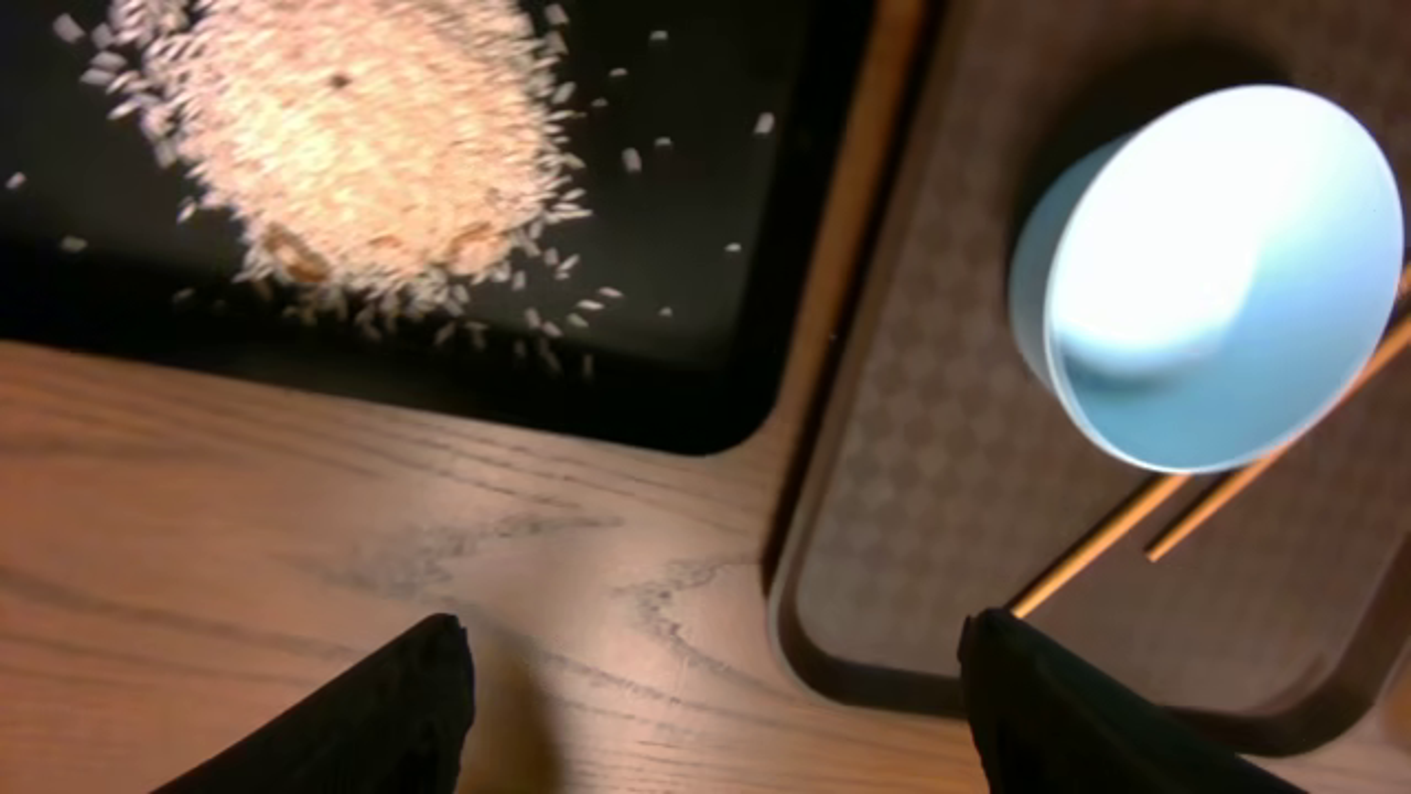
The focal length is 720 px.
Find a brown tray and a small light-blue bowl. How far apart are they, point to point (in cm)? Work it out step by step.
Brown tray: pixel (1251, 631), depth ≈ 32.2 cm
Small light-blue bowl: pixel (1207, 263), depth ≈ 26.4 cm
Difference in the image plane ≈ 16.8 cm
Depth difference = 32.2 - 26.4 = 5.8 cm
Distance = √(difference in the image plane² + depth difference²) = √(16.8² + 5.8²) = 17.8 cm
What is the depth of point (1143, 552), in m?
0.302
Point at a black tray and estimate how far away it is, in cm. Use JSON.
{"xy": [728, 188], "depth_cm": 23.8}
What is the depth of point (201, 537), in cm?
24.9
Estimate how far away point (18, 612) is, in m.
0.247
